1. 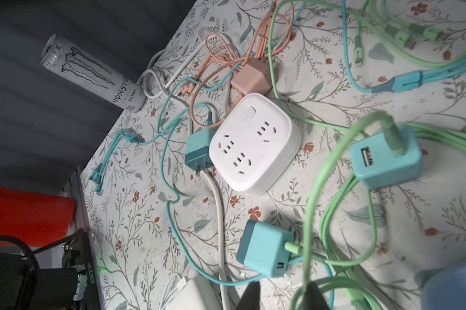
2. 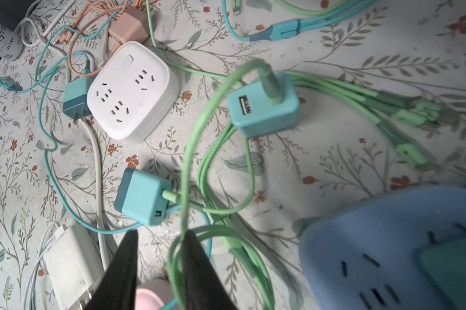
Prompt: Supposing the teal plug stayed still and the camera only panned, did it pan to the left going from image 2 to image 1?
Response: yes

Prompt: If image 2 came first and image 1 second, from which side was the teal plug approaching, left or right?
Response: left

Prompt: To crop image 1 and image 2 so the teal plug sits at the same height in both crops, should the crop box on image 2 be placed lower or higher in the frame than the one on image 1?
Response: higher

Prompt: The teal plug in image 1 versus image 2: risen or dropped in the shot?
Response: dropped

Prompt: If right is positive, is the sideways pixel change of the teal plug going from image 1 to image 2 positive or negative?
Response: negative

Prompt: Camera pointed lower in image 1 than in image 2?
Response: no

